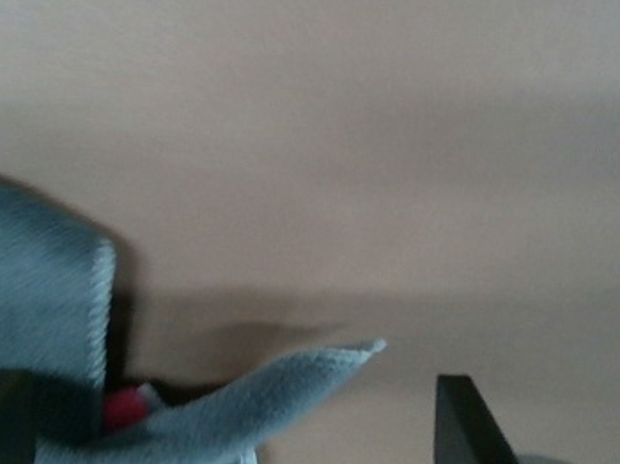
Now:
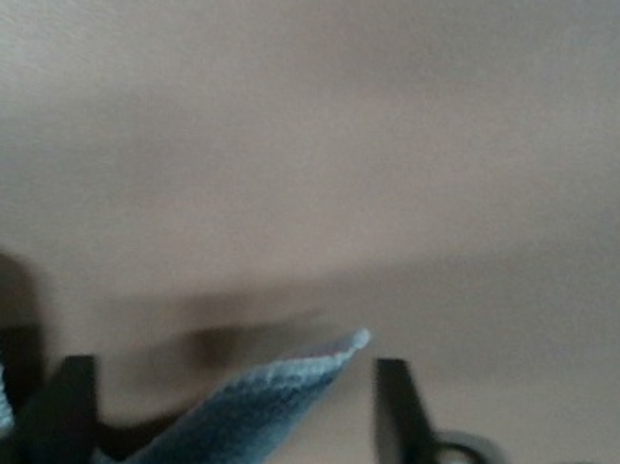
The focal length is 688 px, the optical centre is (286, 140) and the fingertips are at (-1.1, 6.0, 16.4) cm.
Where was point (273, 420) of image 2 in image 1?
[306, 396]
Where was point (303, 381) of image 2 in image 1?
[337, 365]
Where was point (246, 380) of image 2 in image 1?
[294, 358]
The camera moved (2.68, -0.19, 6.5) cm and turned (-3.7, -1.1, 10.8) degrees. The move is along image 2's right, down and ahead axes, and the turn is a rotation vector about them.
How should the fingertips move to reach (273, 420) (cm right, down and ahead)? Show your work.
Match in image 1: (306, 396)
Lens distortion: small
Corrected for the turn = (306, 396) rotated by (3.7, 1.1, -10.8) degrees = (361, 338)
Disparity in x = 361 - 273 = 88 px
Pixels from centre = 361 - 286 = 75 px
Depth = (focal length * move right - pixels from centre * move ahead) / disparity = (688 * 2.68 - 75 * 6.5) / 88 = (1843.84 - 487.5) / 88 = 1356.34 / 88 = 15.4 cm
Right of the camera = (x - centre x) * depth / focal length = (273 - 286) * 15.4 / 688 = -0.3 cm
Down from the camera = (y - centre y) * depth / focal length = (420 - 140) * 15.4 / 688 = 6.3 cm
Offset = (right, down, depth) - fingertips = (-0.3, 6.3, 15.4) - (-1.1, 6.0, 16.4) = (0.8, 0.3, -1.0) cm
Is that point where the fingertips would close? yes
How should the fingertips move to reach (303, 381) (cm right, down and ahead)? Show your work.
Match in image 1: (337, 365)
Lens distortion: small
Corrected for the turn = (337, 365) rotated by (3.7, 1.1, -10.8) degrees = (386, 303)
Disparity in x = 386 - 303 = 83 px
Pixels from centre = 386 - 286 = 100 px
Depth = (focal length * move right - pixels from centre * move ahead) / disparity = (688 * 2.68 - 100 * 6.5) / 83 = (1843.84 - 650) / 83 = 1193.84 / 83 = 14.4 cm
Right of the camera = (x - centre x) * depth / focal length = (303 - 286) * 14.4 / 688 = 0.4 cm
Down from the camera = (y - centre y) * depth / focal length = (381 - 140) * 14.4 / 688 = 5.0 cm
Offset = (right, down, depth) - fingertips = (0.4, 5.0, 14.4) - (-1.1, 6.0, 16.4) = (1.5, -1.0, -2.0) cm
Is that point where the fingertips would close? maybe
